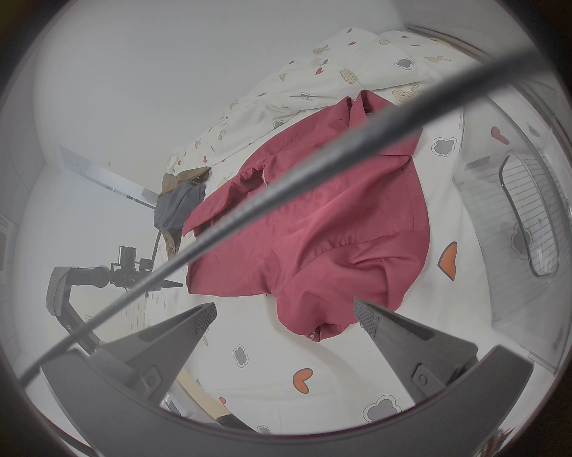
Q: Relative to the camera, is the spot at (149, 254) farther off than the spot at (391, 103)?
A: Yes.
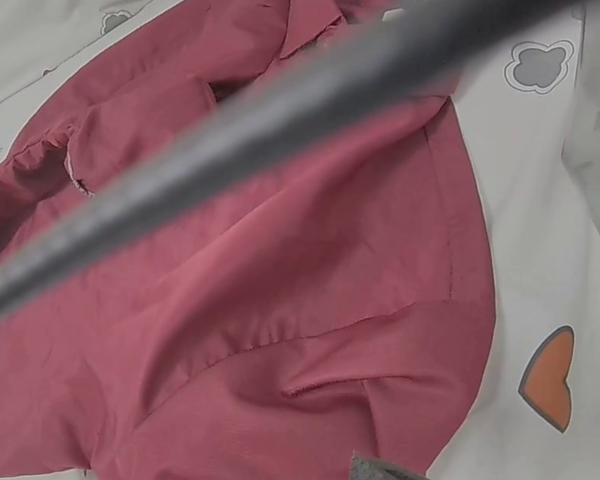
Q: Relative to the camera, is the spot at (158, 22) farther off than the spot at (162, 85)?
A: Yes.
